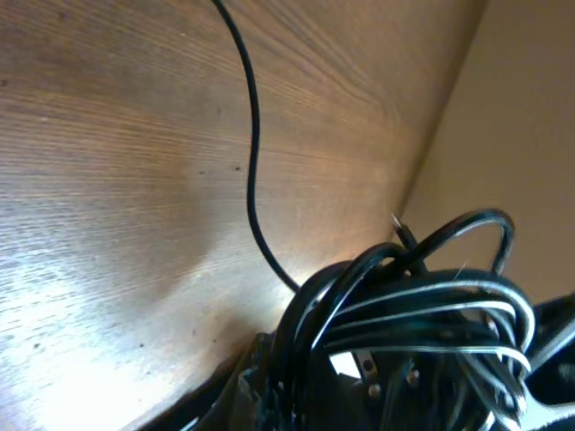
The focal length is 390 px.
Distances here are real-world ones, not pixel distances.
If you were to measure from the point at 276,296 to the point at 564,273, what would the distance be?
26.40 inches

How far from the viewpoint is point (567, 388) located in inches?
7.43

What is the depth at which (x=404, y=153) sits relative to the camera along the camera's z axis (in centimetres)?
71.2

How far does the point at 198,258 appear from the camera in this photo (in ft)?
0.96

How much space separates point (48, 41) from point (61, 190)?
65mm

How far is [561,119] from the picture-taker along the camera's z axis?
2.561 ft

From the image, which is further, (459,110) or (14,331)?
(459,110)

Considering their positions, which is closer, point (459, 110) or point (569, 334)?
point (569, 334)

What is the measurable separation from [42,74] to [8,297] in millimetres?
102

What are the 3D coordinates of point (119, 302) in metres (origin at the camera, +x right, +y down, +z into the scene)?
(-0.105, 0.054, 0.243)

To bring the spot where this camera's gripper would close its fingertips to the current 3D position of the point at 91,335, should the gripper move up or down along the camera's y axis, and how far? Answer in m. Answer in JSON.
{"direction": "down", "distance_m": 0.039}

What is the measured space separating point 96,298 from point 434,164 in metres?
0.84

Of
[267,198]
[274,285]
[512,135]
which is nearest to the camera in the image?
[267,198]

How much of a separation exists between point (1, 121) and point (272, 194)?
22.6 centimetres

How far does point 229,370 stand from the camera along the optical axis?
432mm

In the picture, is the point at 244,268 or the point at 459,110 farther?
the point at 459,110

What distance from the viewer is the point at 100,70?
0.570ft

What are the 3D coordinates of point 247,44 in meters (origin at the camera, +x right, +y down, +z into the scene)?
(-0.025, -0.108, 0.247)

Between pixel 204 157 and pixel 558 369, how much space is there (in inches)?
9.12

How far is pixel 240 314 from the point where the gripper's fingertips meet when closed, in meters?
0.31

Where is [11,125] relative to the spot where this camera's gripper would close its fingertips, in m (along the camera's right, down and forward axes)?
(-0.109, -0.069, 0.058)

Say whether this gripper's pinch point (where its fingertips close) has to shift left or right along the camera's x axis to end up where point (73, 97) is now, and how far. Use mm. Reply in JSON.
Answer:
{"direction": "left", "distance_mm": 93}

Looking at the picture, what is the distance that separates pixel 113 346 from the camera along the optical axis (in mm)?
254

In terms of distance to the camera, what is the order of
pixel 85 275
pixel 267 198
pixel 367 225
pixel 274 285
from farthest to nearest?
pixel 367 225 → pixel 274 285 → pixel 267 198 → pixel 85 275

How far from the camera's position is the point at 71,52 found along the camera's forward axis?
0.16 m

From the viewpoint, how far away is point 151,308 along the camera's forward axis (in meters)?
0.27

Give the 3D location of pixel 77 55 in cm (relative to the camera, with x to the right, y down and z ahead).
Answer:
(-8.8, -6.7, 16.3)
